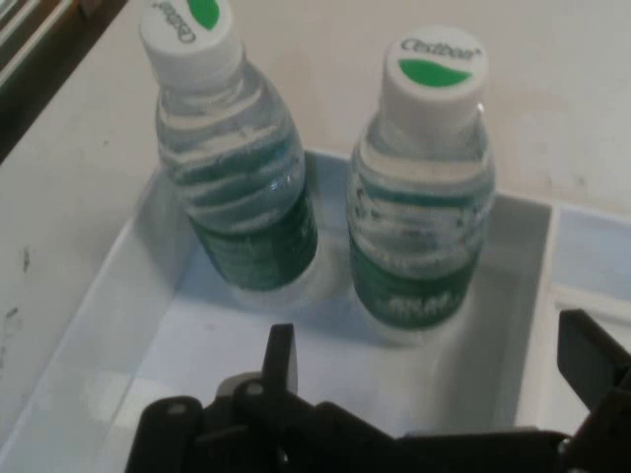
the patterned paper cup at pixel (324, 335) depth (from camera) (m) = no patterned paper cup visible
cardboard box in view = N
